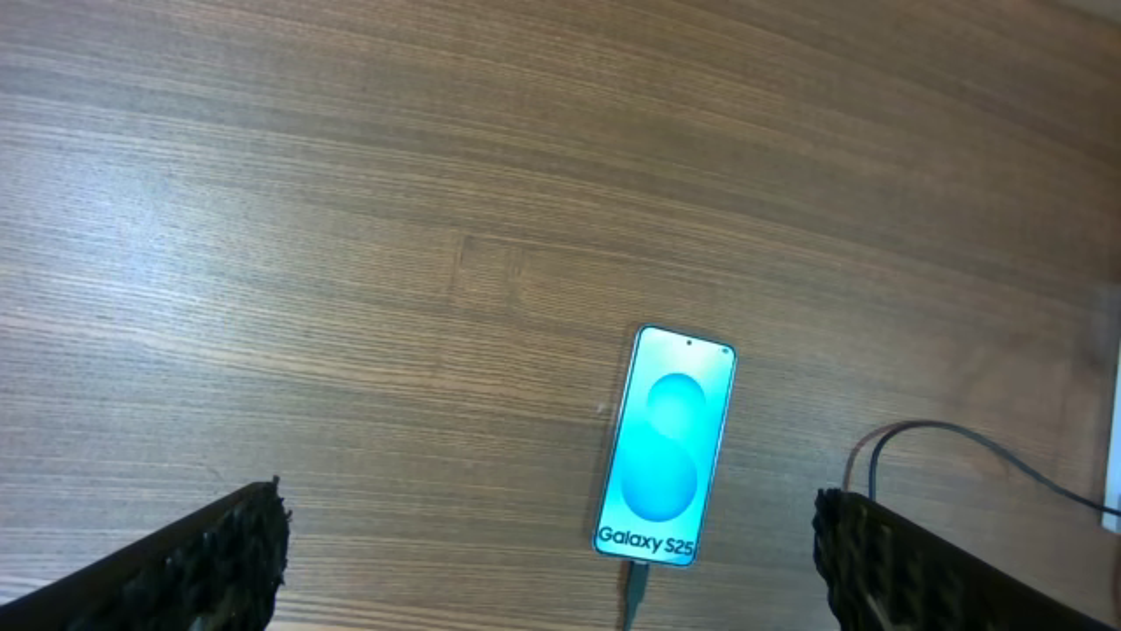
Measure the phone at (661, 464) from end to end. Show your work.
Real size: about 14.5 cm
Edge pixels: (642, 560), (689, 335)
Size in the image = sqrt((689 - 642)^2 + (560 - 335)^2) = 230 px
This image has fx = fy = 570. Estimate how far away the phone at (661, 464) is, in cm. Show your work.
Distance = focal length * real size / size in the image = 570 * 14.5 / 230 = 35.9 cm
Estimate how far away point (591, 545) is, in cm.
35.8
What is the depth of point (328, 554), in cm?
32.4
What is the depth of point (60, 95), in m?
0.307
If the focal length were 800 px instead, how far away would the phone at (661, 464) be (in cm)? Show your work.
Distance = focal length * real size / size in the image = 800 * 14.5 / 230 = 50.4 cm
